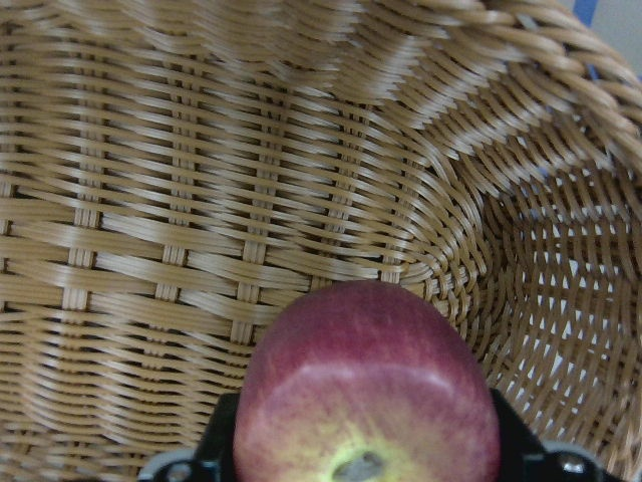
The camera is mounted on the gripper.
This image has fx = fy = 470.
For the jaws to point directly at the maroon apple at (364, 389), the camera frame direction is up.
